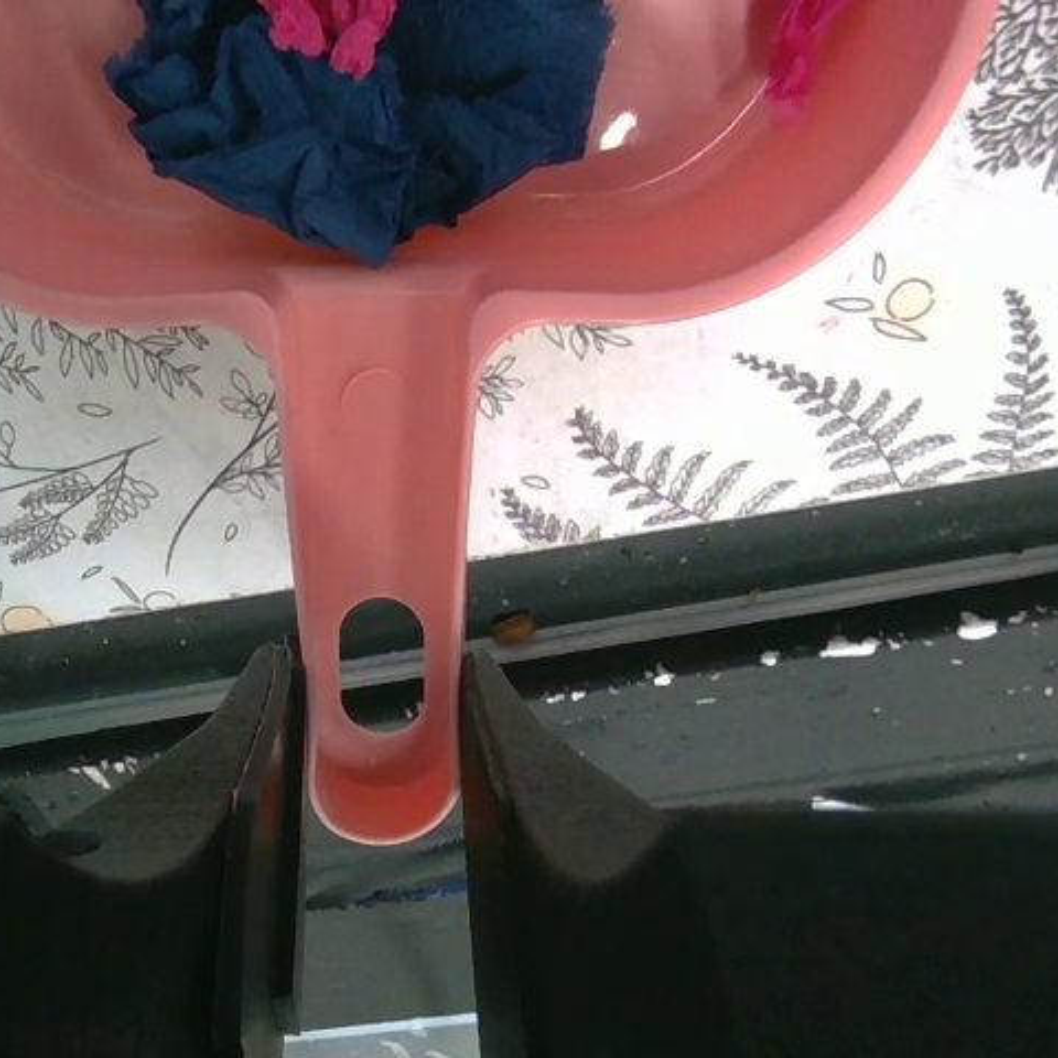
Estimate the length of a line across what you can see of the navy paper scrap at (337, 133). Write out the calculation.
Physical size ≈ 5.8 cm
Opposite edges: (133, 133), (587, 133)
Apparent size = 587 - 133 = 454 px
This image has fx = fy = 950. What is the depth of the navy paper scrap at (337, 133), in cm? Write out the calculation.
Depth = focal length · physical size / apparent size = 950 · 5.8 / 454 = 12.1 cm
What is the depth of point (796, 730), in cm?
20.9
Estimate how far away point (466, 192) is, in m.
0.12
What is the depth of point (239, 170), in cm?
11.3
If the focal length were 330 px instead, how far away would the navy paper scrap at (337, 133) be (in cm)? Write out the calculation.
Depth = focal length · physical size / apparent size = 330 · 5.8 / 454 = 4.2 cm
